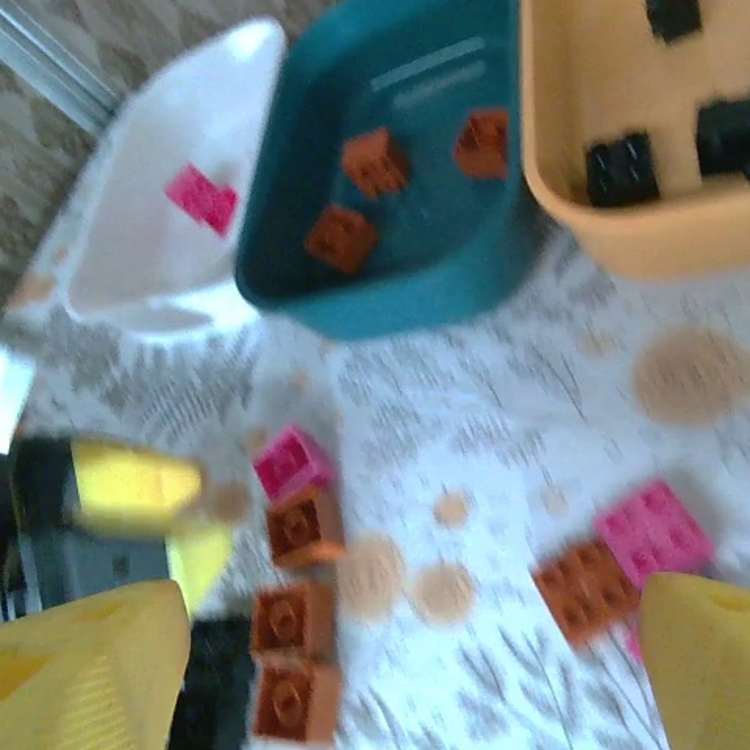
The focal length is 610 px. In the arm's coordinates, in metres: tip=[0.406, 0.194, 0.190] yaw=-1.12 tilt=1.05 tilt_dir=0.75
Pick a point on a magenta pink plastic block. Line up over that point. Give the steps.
Magenta pink plastic block: pixel (649, 530)
Going straight down, the gripper lands at: (628, 676)
Error right in the picture: about 0.020 m
Error up in the picture: about 0.047 m
Picture right, in the arm's axes = (cos(yaw), sin(yaw)) = (cos(-1.12), sin(-1.12)) = (0.436, -0.900)
Picture up, in the arm's axes = (-sin(yaw), cos(yaw)) = (0.900, 0.436)
Move = error right * picture right + error up * picture up = 0.020 * (0.436, -0.900) + 0.047 * (0.900, 0.436) = (0.051, 0.002) m
Target = tip + move = (0.406, 0.194) + (0.051, 0.002) = (0.457, 0.196) m
Distance to move = sqrt(0.051^2 + 0.002^2) = 0.051 m
Lined up already (within 0.02 m)? 0.051 >= 0.02, so no
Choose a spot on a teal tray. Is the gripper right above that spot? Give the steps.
Teal tray: pixel (407, 66)
Going straight down, the gripper lands at: (628, 676)
Error right in the picture: about -0.069 m
Error up in the picture: about 0.391 m
Picture right, in the arm's axes = (cos(yaw), sin(yaw)) = (cos(-1.12), sin(-1.12)) = (0.436, -0.900)
Picture up, in the arm's axes = (-sin(yaw), cos(yaw)) = (0.900, 0.436)
Move = error right * picture right + error up * picture up = -0.069 * (0.436, -0.900) + 0.391 * (0.900, 0.436) = (0.322, 0.233) m
Target = tip + move = (0.406, 0.194) + (0.322, 0.233) = (0.728, 0.427) m
Distance to move = sqrt(0.322^2 + 0.233^2) = 0.397 m
Lined up (within 0.02 m)? 0.397 >= 0.02, so no
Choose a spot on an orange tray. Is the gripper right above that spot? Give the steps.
Orange tray: pixel (600, 78)
Going straight down, the gripper lands at: (628, 676)
Error right in the picture: about 0.048 m (as if seen from straight overhead; perspective puts the point's pixel left of the landing spot)
Error up in the picture: about 0.306 m
Picture right, in the arm's axes = (cos(yaw), sin(yaw)) = (cos(-1.12), sin(-1.12)) = (0.436, -0.900)
Picture up, in the arm's axes = (-sin(yaw), cos(yaw)) = (0.900, 0.436)
Move = error right * picture right + error up * picture up = 0.048 * (0.436, -0.900) + 0.306 * (0.900, 0.436) = (0.296, 0.090) m
Target = tip + move = (0.406, 0.194) + (0.296, 0.090) = (0.702, 0.284) m
Distance to move = sqrt(0.296^2 + 0.090^2) = 0.309 m
Lined up (within 0.02 m)? 0.309 >= 0.02, so no
